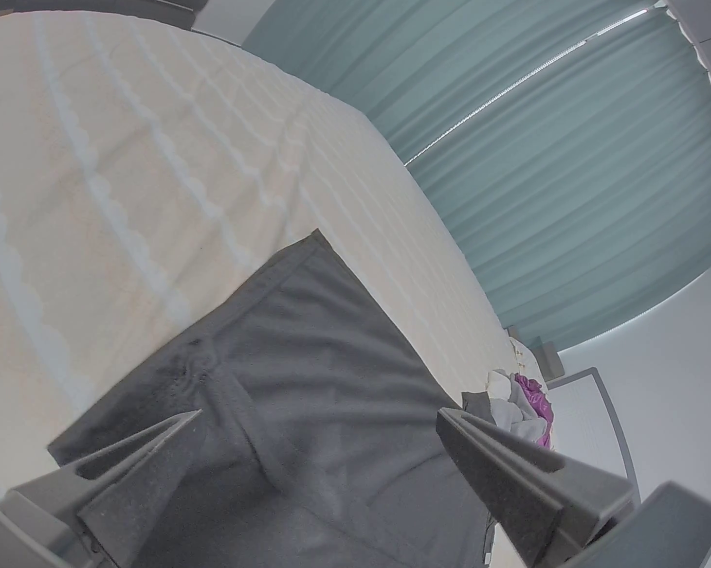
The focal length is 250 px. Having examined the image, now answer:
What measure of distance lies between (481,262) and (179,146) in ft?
5.716

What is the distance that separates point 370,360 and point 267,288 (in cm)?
13.1

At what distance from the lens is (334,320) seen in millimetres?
240

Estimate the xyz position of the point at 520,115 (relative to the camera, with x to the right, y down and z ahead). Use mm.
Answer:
(997, -988, 1199)

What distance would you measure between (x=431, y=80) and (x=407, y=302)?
1609 mm

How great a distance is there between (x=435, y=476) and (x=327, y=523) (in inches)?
7.19

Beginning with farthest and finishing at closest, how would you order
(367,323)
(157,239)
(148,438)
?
1. (367,323)
2. (157,239)
3. (148,438)

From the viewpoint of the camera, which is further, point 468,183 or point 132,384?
point 468,183

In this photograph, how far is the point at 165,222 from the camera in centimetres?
15.2

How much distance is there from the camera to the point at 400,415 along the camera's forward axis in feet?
0.829

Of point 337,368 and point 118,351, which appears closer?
point 118,351

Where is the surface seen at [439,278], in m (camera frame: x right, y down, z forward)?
(0.222, -0.015, 0.657)

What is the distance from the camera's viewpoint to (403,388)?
0.915 feet

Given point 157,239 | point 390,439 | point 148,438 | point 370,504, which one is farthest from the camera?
point 390,439

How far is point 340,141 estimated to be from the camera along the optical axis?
1.888 ft

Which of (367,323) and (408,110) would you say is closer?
(367,323)

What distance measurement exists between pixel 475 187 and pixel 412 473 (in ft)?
5.274

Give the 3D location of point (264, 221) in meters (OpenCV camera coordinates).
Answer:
(-0.089, -0.062, 0.235)

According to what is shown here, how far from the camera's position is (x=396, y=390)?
26.8 centimetres

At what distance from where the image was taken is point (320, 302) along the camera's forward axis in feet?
0.777

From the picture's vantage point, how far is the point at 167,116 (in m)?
0.188

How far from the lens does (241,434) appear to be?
12.4cm

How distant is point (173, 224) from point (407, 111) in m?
1.704
